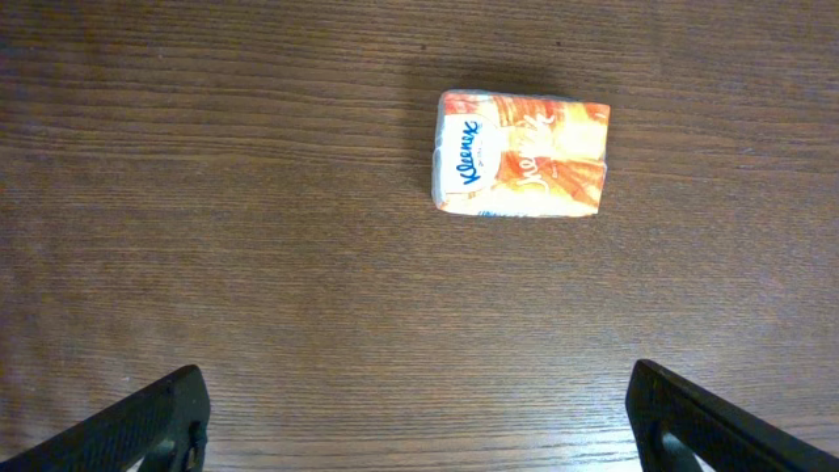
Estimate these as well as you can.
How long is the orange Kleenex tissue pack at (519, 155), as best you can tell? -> 0.076m.
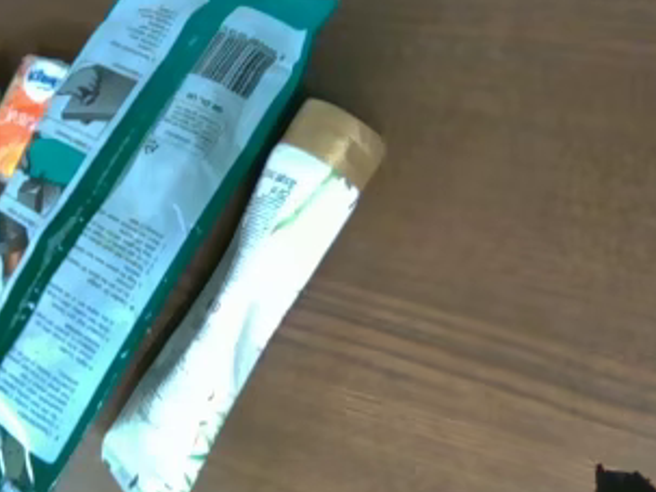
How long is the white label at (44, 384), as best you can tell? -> 0.238m.
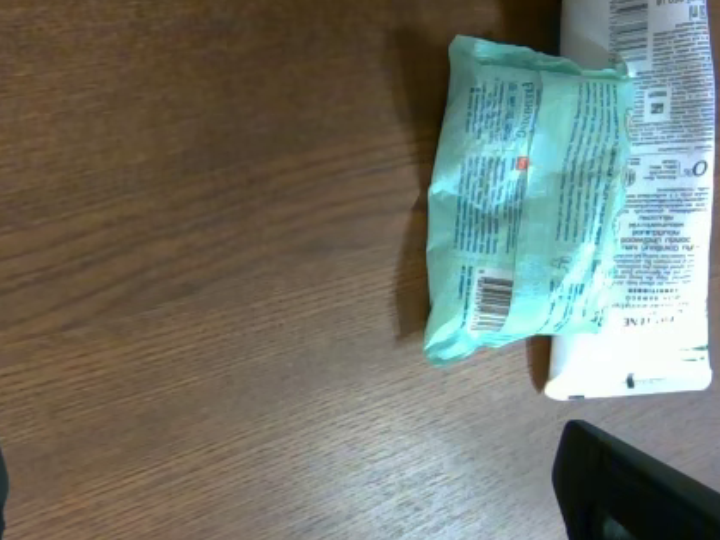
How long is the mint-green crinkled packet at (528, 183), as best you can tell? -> 0.111m.
